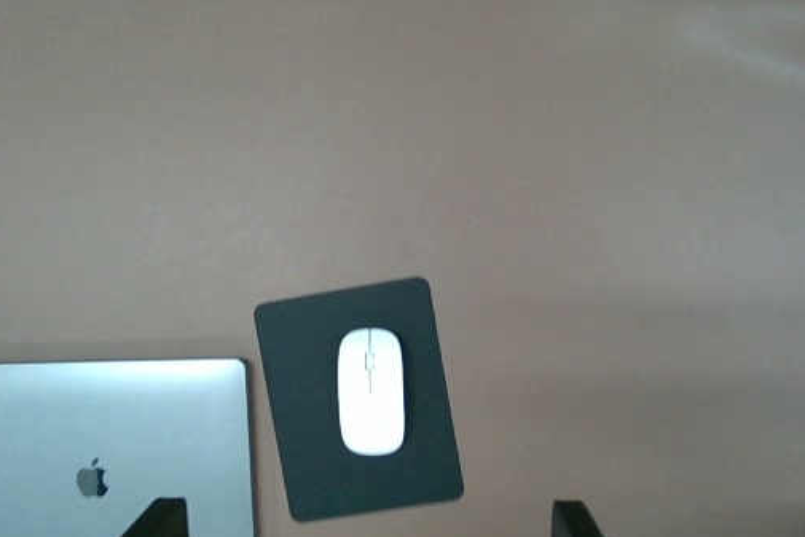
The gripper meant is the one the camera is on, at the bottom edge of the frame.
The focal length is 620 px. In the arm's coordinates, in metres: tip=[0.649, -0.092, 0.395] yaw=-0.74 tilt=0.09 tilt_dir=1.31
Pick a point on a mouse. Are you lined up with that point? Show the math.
Mouse: pixel (369, 367)
Where the gripper would land: (417, 364)
Error right in the image ≈ -0.042 m
Error up in the image ≈ 0.001 m
Image right, in the arm's axes = (cos(yaw), sin(yaw)) = (cos(-0.74), sin(-0.74)) = (0.738, -0.674)
Image up, in the arm's axes = (-sin(yaw), cos(yaw)) = (0.674, 0.738)
Move = error right * image right + error up * image up = -0.042 * (0.738, -0.674) + 0.001 * (0.674, 0.738) = (-0.030, 0.029) m
Target = tip + move = (0.649, -0.092) + (-0.030, 0.029) = (0.619, -0.063) m
Distance to move = sqrt((-0.030)^2 + 0.029^2) = 0.042 m
Lined up (within 0.02 m)? 0.042 >= 0.02, so no
